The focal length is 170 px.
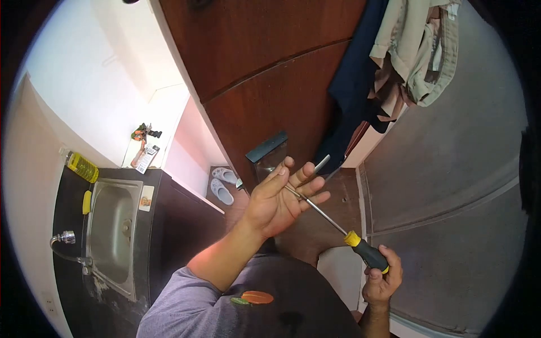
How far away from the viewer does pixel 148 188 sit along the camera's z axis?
470 millimetres

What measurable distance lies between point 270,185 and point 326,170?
0.403 metres

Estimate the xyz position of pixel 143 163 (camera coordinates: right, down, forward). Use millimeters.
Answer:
(-430, -26, 484)

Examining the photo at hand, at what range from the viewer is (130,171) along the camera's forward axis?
1.637 feet

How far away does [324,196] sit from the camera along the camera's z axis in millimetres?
254

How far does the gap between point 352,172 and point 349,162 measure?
3.80 inches

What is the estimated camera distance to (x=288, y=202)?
0.269 m

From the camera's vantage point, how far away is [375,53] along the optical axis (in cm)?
19.5

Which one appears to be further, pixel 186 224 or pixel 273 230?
pixel 186 224

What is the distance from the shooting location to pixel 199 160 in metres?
1.238

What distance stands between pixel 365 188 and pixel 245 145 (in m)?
1.219

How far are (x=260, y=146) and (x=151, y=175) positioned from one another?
0.444 meters

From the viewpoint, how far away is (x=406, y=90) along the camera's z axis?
243 millimetres

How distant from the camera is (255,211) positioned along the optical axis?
24.9 centimetres

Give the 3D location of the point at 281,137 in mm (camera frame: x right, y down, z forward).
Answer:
(20, -54, 273)

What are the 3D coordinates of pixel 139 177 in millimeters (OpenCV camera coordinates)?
(-459, 22, 488)

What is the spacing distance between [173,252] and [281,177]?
1.920 ft

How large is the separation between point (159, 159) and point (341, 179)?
1298 mm

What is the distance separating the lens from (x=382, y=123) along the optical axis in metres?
0.569
